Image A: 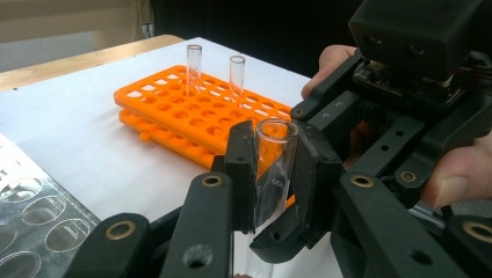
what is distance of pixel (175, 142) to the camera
Estimated at 28.2cm.
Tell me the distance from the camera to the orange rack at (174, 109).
The camera is 27.9cm from the orange rack at (174, 109).
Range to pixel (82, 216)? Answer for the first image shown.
I'd say 14.1cm.
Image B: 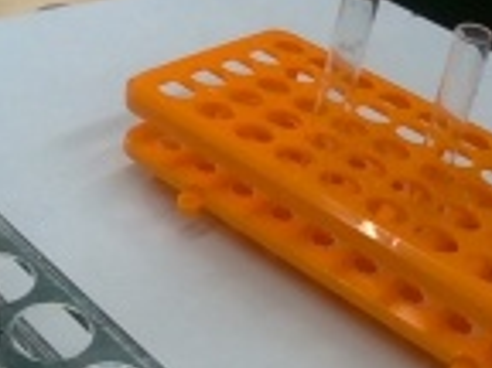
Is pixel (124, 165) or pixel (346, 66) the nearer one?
Pixel (346, 66) is nearer the lens.
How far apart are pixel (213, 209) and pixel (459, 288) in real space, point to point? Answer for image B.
They're about 11.4cm apart.
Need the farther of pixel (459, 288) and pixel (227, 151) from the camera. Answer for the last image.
Pixel (227, 151) is the farther one.
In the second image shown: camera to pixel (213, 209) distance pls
About 32.8cm from the camera.
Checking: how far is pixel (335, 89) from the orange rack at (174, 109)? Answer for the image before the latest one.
It comes to 19.0cm.
